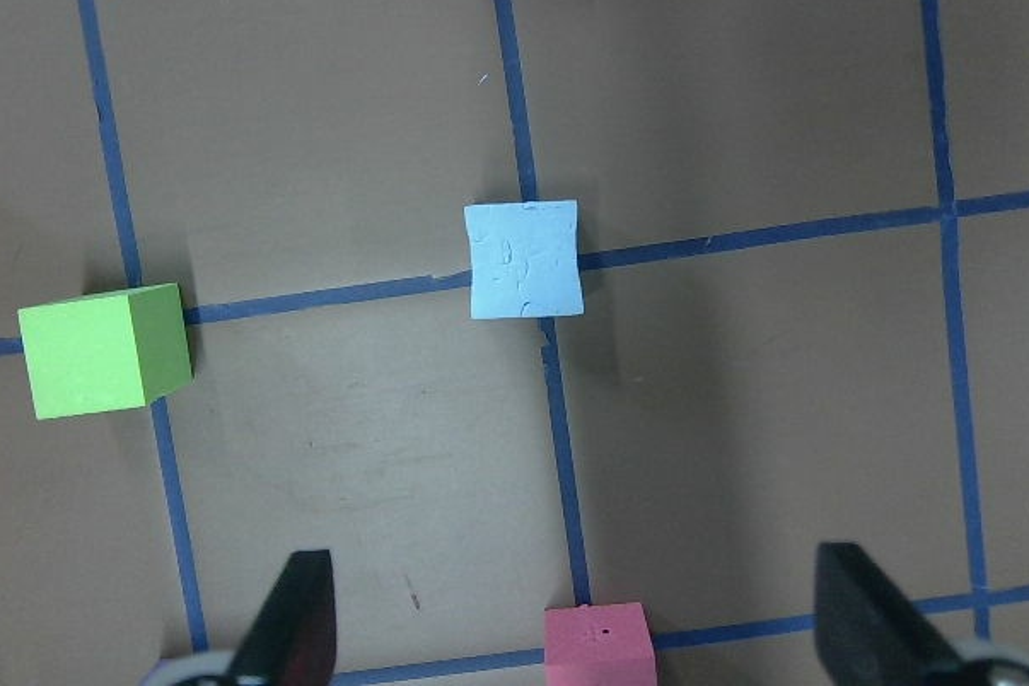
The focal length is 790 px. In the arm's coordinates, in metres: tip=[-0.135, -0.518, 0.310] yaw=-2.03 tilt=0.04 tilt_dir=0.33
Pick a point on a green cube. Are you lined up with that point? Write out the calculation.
Green cube: at (103, 352)
Spot straight below the gripper: (543, 333)
Gap right in the image ≈ -0.239 m
Gap up in the image ≈ 0.000 m
Image right, in the arm's axes = (cos(yaw), sin(yaw)) = (cos(-2.03), sin(-2.03)) = (-0.443, -0.896)
Image up, in the arm's axes = (-sin(yaw), cos(yaw)) = (0.896, -0.443)
Move = gap right * image right + gap up * image up = -0.239 * (-0.443, -0.896) + 0.000 * (0.896, -0.443) = (0.106, 0.214) m
New position = tip + move = (-0.135, -0.518) + (0.106, 0.214) = (-0.029, -0.304) m
Distance to move = sqrt(0.106^2 + 0.214^2) = 0.239 m
Lined up (within 0.02 m)? 0.239 >= 0.02, so no
